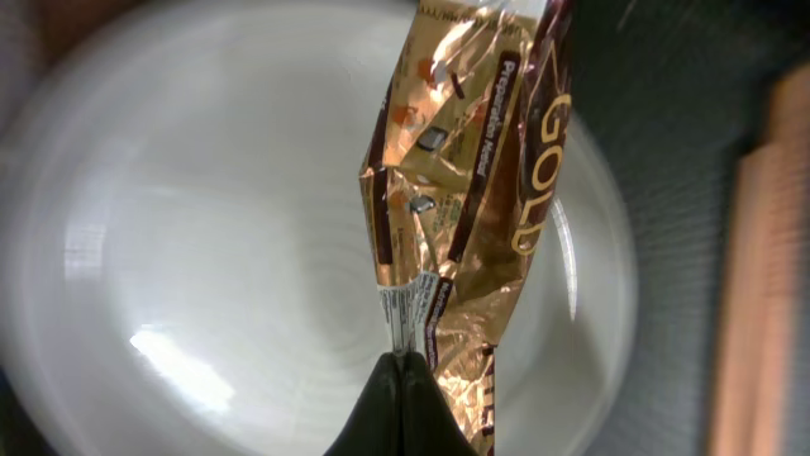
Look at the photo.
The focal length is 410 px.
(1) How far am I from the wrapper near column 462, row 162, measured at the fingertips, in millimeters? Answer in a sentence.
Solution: The separation between the fingertips and the wrapper near column 462, row 162 measures 51 mm.
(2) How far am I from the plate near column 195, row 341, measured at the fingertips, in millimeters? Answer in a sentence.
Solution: The separation between the fingertips and the plate near column 195, row 341 measures 88 mm.
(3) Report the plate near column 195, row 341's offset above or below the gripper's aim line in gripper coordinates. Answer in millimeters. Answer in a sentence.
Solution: The TCP, moving up or down in the gripper frame to center on the plate near column 195, row 341, needs to go 27 mm down.
